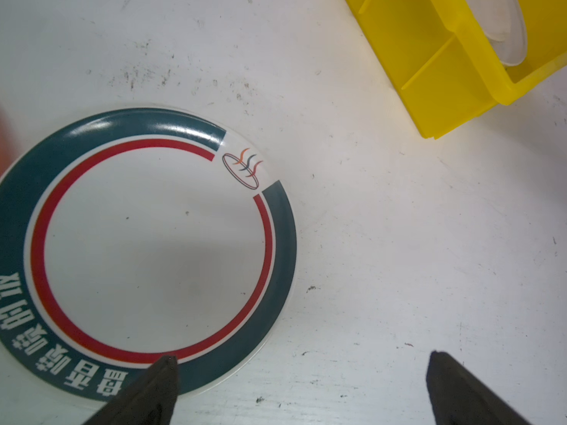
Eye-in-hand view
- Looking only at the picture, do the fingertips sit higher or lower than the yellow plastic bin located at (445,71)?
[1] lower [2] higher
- [1]
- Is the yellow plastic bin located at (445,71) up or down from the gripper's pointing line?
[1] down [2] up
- [2]
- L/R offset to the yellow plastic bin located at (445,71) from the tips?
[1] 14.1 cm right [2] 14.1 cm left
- [1]
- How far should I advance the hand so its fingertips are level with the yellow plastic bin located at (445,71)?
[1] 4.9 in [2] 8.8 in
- [2]
